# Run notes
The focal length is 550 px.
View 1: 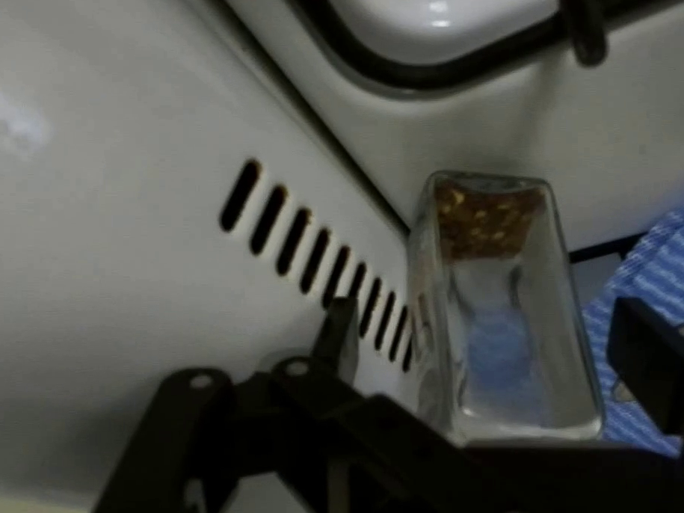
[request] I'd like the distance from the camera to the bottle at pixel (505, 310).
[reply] 6.0in.
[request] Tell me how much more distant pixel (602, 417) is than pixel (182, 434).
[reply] 1.4in.
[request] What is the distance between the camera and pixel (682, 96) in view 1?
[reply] 5.7in.
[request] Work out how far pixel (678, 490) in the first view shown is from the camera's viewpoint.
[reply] 2.8in.
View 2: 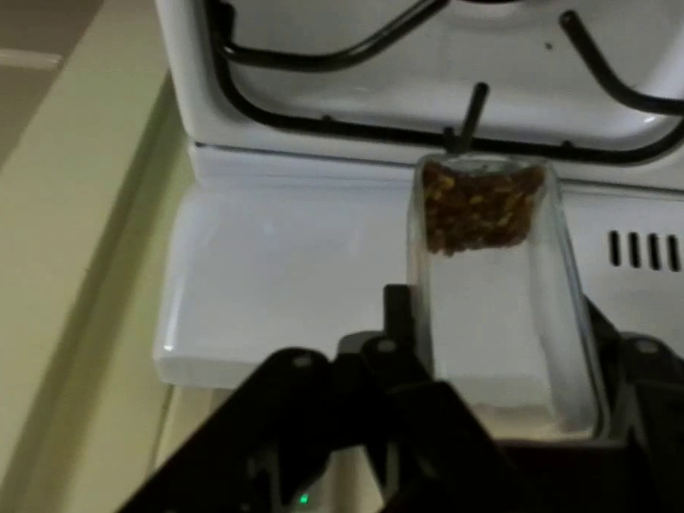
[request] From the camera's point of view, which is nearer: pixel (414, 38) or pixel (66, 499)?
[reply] Pixel (414, 38).
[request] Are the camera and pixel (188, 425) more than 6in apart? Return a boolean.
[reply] True
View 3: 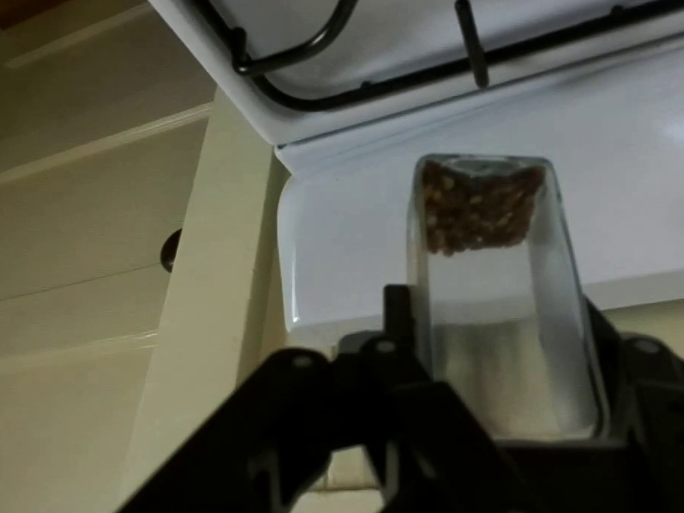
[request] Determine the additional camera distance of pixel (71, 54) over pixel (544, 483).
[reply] 40.7in.
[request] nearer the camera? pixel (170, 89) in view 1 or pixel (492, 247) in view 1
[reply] Pixel (170, 89) in view 1.
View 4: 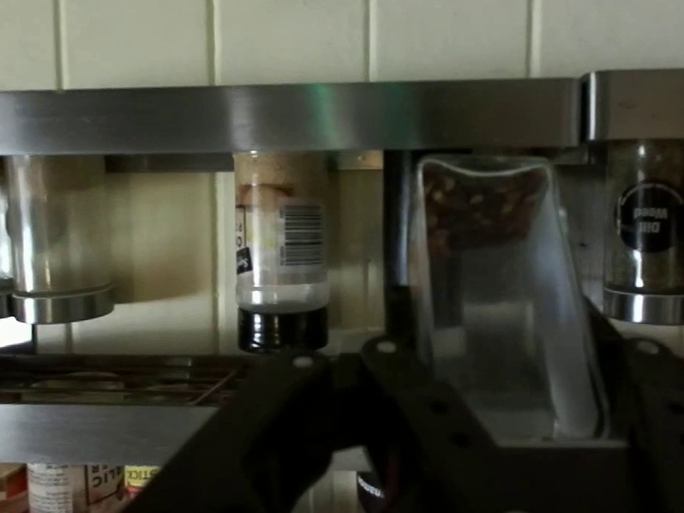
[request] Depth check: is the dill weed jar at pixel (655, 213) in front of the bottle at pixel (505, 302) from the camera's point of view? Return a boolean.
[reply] False
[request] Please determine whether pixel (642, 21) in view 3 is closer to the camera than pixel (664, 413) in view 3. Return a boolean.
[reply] False
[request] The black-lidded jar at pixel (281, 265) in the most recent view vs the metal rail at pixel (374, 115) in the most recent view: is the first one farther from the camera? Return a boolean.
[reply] True
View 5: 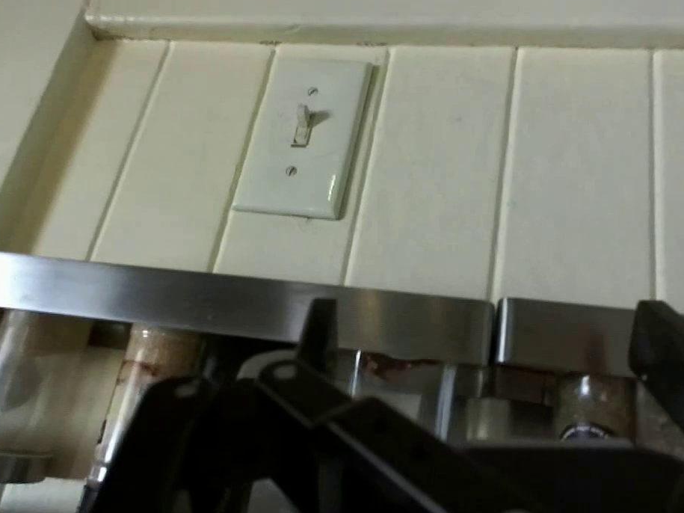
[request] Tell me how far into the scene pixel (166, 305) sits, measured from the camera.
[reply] 9.4in.
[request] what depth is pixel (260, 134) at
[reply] 14.4in.
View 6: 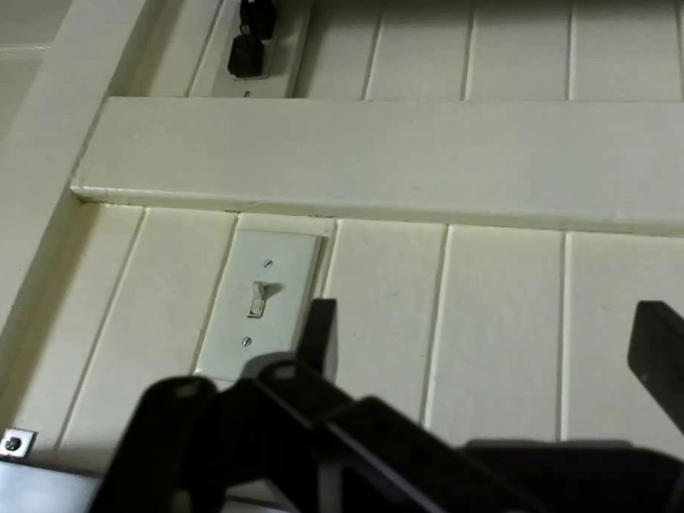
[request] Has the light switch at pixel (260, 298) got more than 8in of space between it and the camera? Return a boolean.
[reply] True
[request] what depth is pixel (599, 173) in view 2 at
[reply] 11.3in.
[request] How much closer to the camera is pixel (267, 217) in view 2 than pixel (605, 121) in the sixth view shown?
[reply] 4.1in.
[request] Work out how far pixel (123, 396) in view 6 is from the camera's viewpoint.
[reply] 15.5in.
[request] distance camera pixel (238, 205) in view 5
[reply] 13.7in.
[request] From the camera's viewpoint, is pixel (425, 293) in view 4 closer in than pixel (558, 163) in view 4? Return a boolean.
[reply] True
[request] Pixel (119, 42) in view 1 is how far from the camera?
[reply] 4.3in.
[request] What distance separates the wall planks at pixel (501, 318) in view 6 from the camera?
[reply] 14.2in.
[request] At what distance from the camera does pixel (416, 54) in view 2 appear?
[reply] 9.7in.
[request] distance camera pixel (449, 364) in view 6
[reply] 14.0in.
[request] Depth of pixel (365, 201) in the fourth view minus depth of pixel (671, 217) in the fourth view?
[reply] 2.6in.
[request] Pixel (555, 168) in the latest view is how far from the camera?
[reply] 15.0in.
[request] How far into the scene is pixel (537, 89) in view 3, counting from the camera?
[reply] 10.8in.
